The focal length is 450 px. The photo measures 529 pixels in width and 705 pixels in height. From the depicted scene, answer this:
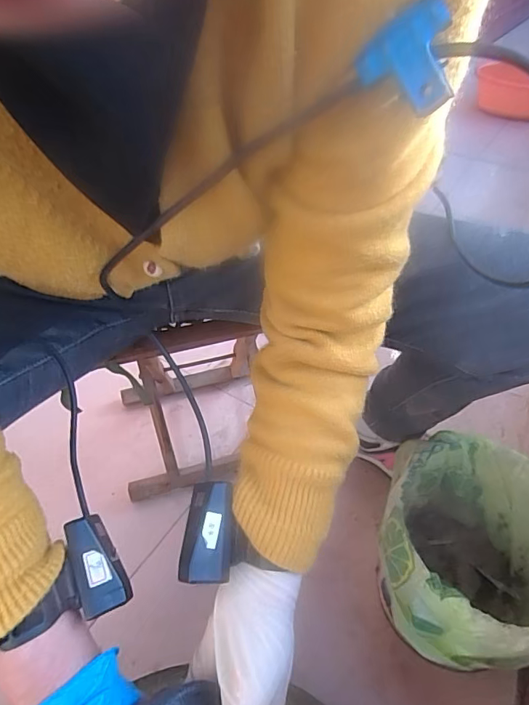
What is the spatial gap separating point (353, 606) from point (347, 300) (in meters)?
0.51

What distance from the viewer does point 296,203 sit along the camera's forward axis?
25.5 centimetres

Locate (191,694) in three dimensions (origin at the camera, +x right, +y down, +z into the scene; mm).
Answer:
(-51, 240, 318)

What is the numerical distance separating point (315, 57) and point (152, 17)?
6.6 centimetres

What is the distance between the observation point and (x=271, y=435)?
347 mm

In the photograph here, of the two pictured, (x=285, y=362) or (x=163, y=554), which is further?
(x=163, y=554)

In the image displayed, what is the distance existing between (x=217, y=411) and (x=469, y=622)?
0.53 m

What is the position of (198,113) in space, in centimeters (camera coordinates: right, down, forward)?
(-2.9, -10.7, 20.3)

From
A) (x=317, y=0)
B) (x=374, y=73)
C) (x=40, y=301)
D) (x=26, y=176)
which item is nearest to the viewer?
(x=317, y=0)

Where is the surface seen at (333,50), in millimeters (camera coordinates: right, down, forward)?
(28, -120, 180)

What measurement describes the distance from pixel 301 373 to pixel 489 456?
1.129ft

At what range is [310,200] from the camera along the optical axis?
25.3cm

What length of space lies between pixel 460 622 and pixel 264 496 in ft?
0.86

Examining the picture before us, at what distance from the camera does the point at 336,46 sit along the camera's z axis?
0.18 meters

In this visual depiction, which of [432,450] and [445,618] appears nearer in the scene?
[445,618]

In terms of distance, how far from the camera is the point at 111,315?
45.6cm

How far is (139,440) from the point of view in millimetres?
820

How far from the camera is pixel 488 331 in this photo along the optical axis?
385 mm

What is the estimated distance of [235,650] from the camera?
0.32 metres

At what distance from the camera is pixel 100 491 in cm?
74.9

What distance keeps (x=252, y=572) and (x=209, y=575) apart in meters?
0.04

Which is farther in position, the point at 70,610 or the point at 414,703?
the point at 414,703

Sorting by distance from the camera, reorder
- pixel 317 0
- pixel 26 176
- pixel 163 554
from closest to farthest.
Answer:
pixel 317 0 → pixel 26 176 → pixel 163 554
